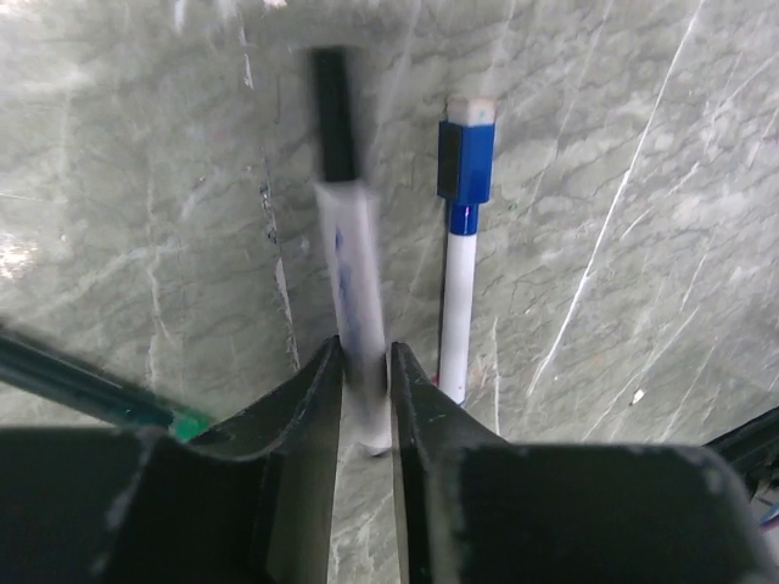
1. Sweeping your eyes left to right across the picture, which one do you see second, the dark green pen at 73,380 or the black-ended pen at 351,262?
The black-ended pen.
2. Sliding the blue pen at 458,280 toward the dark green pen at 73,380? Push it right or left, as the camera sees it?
Left.
